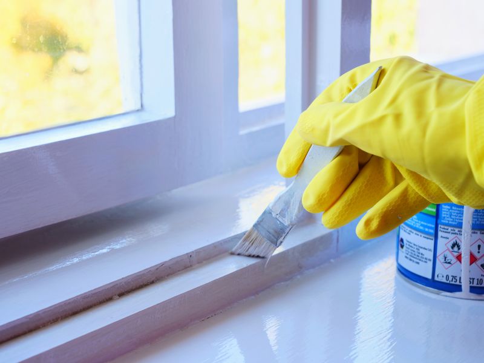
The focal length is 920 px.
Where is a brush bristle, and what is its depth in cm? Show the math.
Position in the image: (254, 245)
Edges: (236, 244), (275, 247)
Size in the image = √((275 - 236)² + (247 - 244)²) = 39 px
True size ≈ 3.5 cm
Depth = focal length × true size / size in the image = 920 × 3.5 / 39 = 82.6 cm
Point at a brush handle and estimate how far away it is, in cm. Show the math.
Position in the image: (315, 162)
Edges: (279, 218), (379, 66)
Size in the image = √((379 - 279)² + (218 - 66)²) = 182 px
True size ≈ 15.0 cm
Depth = focal length × true size / size in the image = 920 × 15.0 / 182 = 75.8 cm
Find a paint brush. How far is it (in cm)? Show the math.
Position in the image: (292, 195)
Edges: (250, 255), (379, 66)
Size in the image = √((379 - 250)² + (255 - 66)²) = 229 px
True size ≈ 19.6 cm
Depth = focal length × true size / size in the image = 920 × 19.6 / 229 = 78.7 cm
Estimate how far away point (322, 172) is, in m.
0.731
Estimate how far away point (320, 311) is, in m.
0.815
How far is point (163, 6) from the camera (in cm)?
85.9
